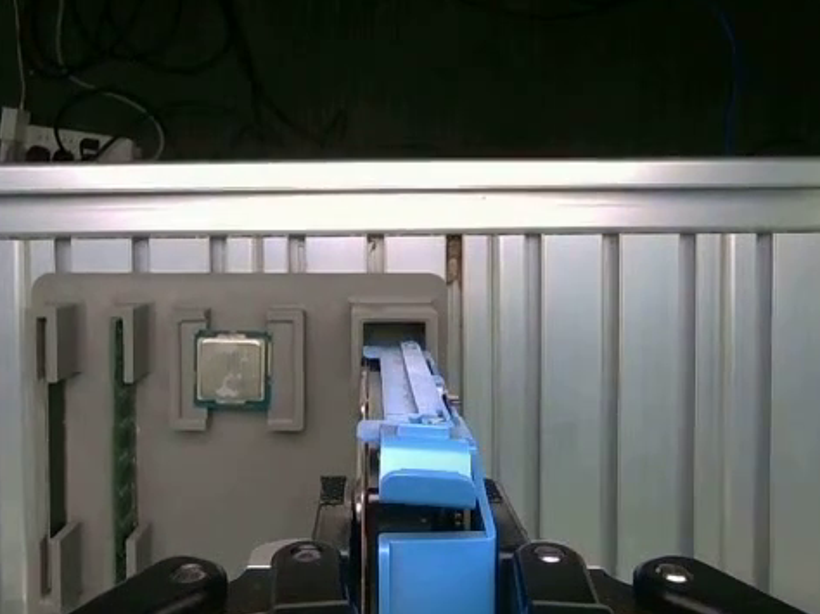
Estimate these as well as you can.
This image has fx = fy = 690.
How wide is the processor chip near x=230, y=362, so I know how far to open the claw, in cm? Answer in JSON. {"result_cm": 3.4}
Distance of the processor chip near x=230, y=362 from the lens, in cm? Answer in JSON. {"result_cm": 32.8}
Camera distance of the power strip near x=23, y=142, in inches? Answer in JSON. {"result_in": 45.6}
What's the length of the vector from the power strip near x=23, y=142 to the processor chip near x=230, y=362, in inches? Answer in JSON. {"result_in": 39.8}
